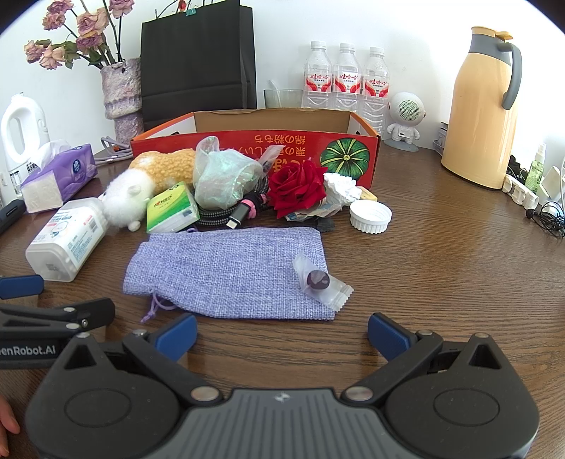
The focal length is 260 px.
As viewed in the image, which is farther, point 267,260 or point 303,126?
point 303,126

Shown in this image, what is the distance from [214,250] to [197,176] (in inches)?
3.48

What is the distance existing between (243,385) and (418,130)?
64.7cm

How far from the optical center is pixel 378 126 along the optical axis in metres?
0.502

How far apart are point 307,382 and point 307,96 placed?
540mm

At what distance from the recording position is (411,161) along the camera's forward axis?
433 mm

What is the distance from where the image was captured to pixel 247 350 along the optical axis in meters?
0.144

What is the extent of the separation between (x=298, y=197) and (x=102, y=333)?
189mm

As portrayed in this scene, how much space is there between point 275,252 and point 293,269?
0.019 metres

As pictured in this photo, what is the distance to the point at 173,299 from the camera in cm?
15.5

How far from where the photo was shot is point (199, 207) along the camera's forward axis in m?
0.239

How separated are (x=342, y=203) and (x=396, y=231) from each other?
65 mm

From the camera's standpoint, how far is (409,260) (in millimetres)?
207

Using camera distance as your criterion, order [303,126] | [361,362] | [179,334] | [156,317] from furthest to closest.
[303,126] > [156,317] > [361,362] > [179,334]

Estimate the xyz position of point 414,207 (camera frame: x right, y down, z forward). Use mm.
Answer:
(155, -56, 283)

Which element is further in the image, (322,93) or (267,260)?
(322,93)

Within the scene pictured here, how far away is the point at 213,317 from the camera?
161mm

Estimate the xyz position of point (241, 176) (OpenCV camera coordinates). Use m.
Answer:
(-0.038, -0.070, 0.226)

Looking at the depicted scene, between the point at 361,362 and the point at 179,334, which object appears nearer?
the point at 179,334

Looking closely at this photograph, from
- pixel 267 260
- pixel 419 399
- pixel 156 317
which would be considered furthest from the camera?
pixel 267 260

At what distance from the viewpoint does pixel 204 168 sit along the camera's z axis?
0.221 meters

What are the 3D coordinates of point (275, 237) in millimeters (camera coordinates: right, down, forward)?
(-7, -13, 205)

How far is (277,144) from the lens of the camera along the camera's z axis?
0.266 meters
